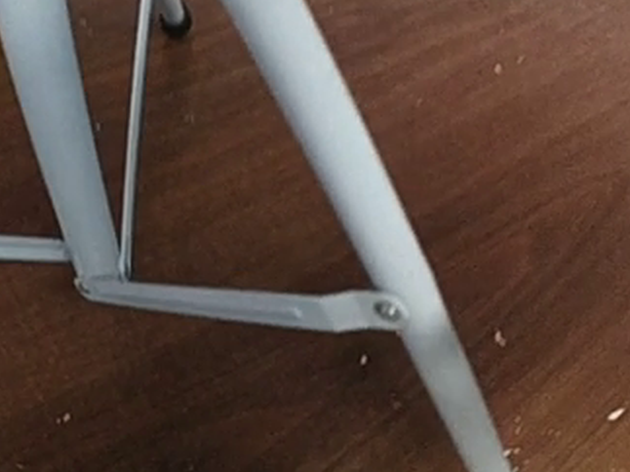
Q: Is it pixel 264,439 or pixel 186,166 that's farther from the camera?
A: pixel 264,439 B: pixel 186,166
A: B
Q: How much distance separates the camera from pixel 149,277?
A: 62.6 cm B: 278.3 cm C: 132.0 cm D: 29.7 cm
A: D
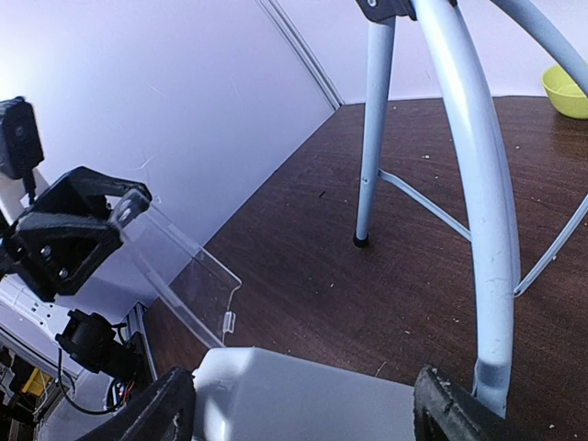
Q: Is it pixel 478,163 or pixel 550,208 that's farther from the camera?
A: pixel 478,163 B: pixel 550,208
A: B
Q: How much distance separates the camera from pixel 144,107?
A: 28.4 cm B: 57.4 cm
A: B
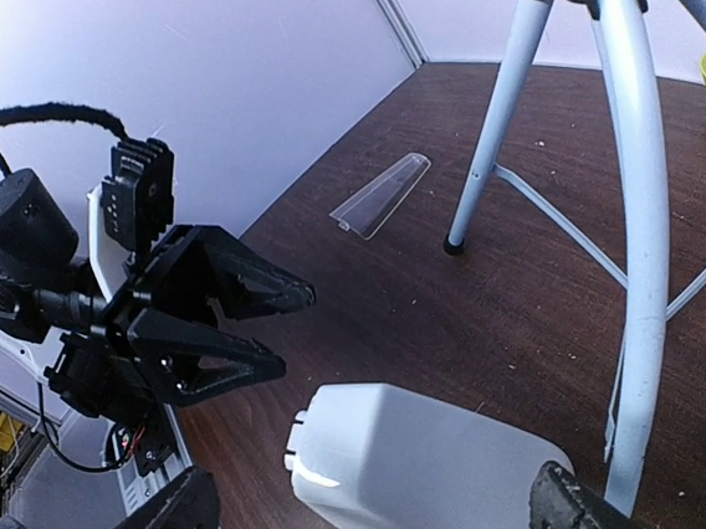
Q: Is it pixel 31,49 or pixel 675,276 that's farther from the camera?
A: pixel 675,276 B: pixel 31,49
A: B
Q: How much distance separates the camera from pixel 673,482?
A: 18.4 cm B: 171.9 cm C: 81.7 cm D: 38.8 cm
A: A
